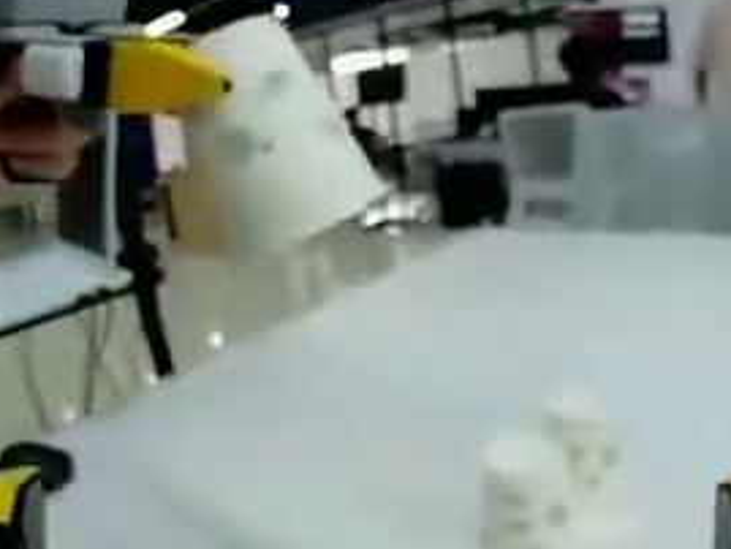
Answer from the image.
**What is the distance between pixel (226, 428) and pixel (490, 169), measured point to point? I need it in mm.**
4177

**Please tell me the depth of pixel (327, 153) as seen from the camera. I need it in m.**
0.203

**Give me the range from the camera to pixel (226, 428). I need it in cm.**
58.8

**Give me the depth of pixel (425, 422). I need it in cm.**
54.7

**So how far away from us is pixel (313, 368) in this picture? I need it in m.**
0.711

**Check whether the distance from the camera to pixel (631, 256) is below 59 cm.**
No.

